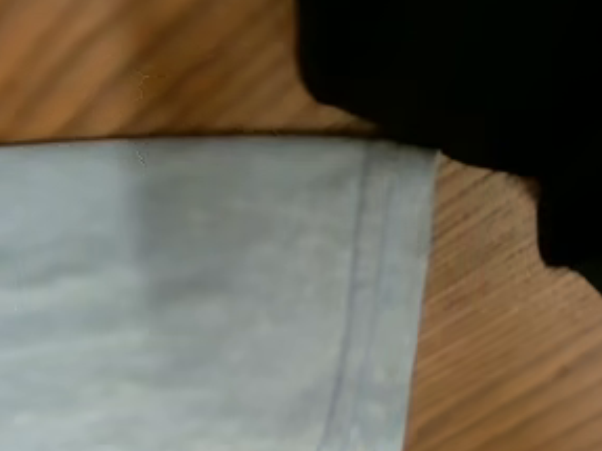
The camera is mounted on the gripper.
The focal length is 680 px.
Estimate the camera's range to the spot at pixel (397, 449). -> approx. 8.4 inches
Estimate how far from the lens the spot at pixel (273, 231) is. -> approx. 6.8 inches
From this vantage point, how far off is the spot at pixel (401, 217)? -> approx. 6.7 inches
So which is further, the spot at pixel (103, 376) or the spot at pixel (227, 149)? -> the spot at pixel (103, 376)
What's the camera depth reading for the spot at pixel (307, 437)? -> approx. 8.4 inches
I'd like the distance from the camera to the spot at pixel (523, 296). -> approx. 7.1 inches
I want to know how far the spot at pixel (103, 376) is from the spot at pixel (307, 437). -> approx. 2.6 inches
